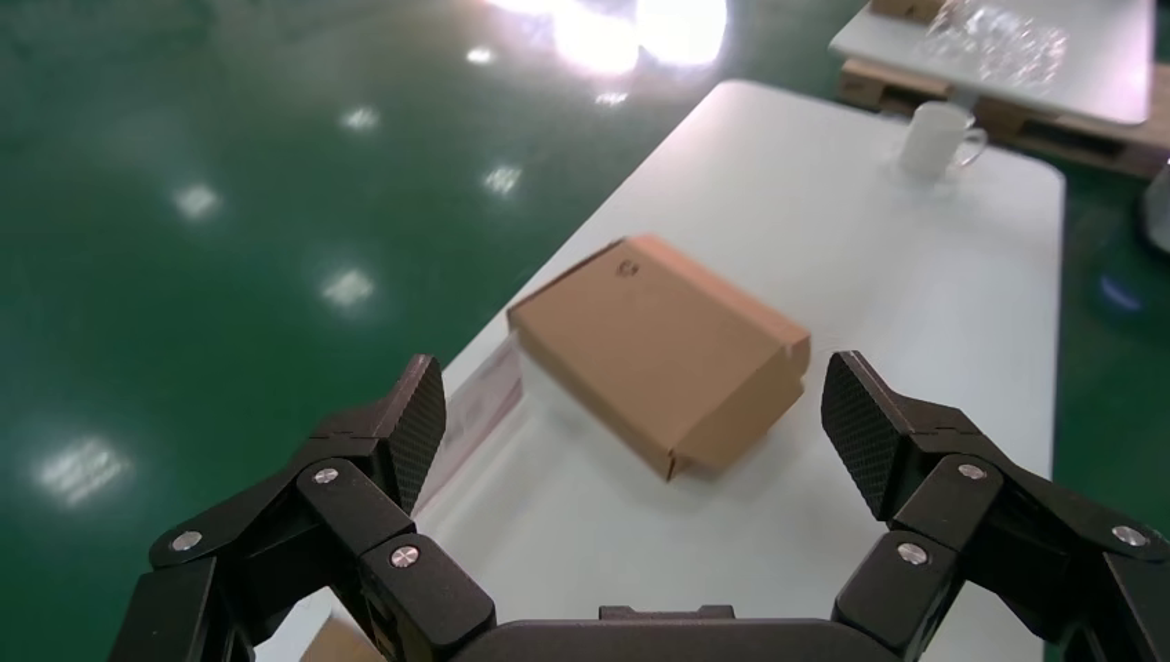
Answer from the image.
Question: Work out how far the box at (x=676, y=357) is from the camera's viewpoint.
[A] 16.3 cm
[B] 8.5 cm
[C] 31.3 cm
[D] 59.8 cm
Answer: D

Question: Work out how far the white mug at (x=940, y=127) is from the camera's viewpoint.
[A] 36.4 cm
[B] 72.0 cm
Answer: B

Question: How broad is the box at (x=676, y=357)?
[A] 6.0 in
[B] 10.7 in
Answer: B

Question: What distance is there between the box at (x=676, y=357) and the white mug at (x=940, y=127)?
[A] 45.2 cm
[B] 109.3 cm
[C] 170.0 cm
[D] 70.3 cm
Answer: A

